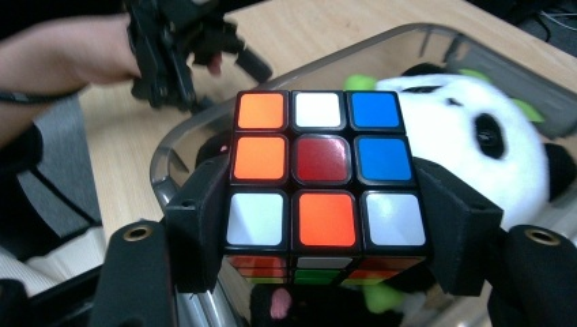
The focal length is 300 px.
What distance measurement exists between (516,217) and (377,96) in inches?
4.47

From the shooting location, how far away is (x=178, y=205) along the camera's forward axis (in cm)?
6.6

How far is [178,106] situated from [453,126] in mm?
202

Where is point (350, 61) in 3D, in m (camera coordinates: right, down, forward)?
(0.045, -0.073, 0.214)

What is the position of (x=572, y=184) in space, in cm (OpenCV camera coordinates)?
(16.2, 1.2, 16.8)

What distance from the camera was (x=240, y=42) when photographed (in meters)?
0.31

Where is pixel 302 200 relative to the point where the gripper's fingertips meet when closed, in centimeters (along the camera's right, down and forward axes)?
(-0.5, 0.4, -2.7)

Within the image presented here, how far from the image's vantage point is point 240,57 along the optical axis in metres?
0.32

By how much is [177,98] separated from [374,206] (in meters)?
0.20

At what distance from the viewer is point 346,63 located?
0.21 metres

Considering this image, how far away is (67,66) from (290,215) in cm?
29.9

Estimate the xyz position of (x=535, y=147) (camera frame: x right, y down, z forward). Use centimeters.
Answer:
(14.2, -0.9, 16.8)

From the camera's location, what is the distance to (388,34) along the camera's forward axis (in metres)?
0.22

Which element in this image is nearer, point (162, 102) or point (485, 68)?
point (485, 68)

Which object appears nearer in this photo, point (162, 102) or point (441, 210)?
point (441, 210)

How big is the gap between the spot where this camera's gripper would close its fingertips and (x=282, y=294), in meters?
0.05

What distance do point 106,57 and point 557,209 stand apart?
1.104ft

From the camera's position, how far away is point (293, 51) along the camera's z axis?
42.8 cm

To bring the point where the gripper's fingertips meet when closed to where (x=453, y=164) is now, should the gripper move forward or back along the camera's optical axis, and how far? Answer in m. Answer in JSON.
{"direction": "forward", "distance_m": 0.044}

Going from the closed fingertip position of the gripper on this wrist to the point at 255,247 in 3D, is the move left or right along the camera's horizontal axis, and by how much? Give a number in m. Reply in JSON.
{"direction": "left", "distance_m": 0.018}

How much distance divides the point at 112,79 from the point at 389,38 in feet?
0.82

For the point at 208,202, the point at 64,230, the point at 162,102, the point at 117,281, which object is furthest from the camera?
the point at 64,230

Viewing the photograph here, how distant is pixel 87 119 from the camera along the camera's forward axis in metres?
0.37

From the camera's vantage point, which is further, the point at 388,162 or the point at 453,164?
the point at 453,164

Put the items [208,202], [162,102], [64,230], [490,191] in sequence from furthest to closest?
[64,230], [162,102], [490,191], [208,202]

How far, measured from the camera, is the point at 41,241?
453 millimetres

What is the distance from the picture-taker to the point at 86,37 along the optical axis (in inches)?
10.01
